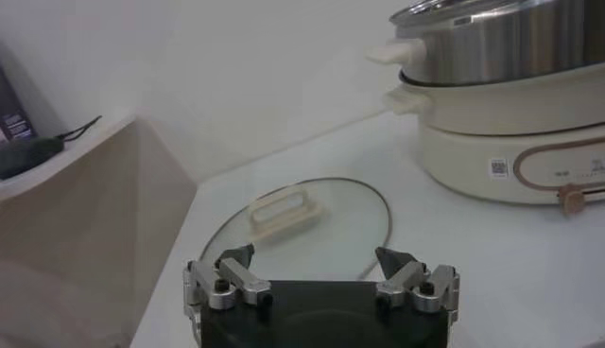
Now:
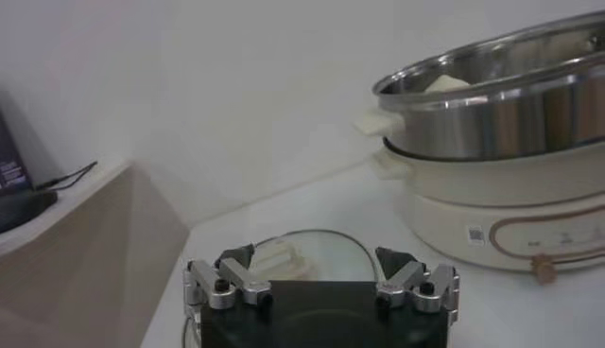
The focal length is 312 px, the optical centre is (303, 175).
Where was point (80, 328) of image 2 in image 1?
[98, 283]
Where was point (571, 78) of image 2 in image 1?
out of view
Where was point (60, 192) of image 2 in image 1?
[66, 143]
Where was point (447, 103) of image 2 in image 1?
[473, 17]
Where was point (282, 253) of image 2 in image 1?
[292, 196]
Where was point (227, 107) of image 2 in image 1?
[232, 56]
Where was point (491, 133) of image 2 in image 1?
[522, 47]
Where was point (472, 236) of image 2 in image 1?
[494, 170]
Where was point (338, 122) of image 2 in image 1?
[349, 72]
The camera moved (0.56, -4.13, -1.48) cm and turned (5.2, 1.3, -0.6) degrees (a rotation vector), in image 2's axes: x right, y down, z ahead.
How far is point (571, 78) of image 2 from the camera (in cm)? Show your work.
Same point in image 1: out of view, so can't triangulate
Estimated depth ≈ 24.0 cm
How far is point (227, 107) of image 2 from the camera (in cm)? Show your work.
Same point in image 1: (232, 56)
Lens distortion: small
With the camera's turn undone = (232, 56) rotated by (-5.2, -1.3, 0.6) degrees = (228, 86)
Parallax in y = 86 − 107 = -21 px
Pixels from centre = 86 − 175 = -89 px
Depth = (focal length × move down − pixels from centre × move ahead) / parallax = (312 × (-4.13) − (-89) × (-1.48)) / (-21) = (-1288.56 − 131.72) / (-21) = -1420.28 / (-21) = 67.6 cm
